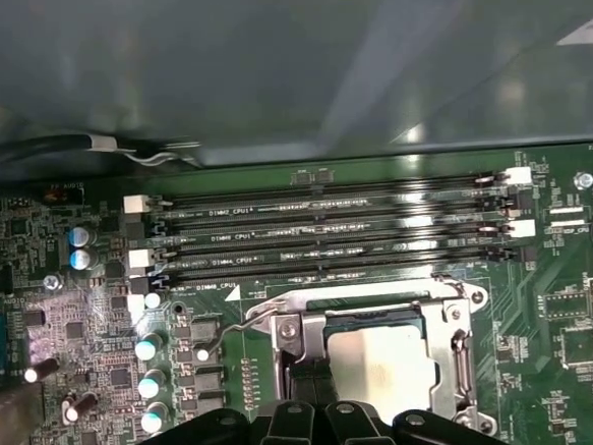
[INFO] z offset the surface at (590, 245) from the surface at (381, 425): 7.4 cm.
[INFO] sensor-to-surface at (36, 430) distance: 16.0 cm.
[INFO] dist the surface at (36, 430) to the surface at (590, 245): 24.7 cm.
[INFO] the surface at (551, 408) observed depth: 17.7 cm.
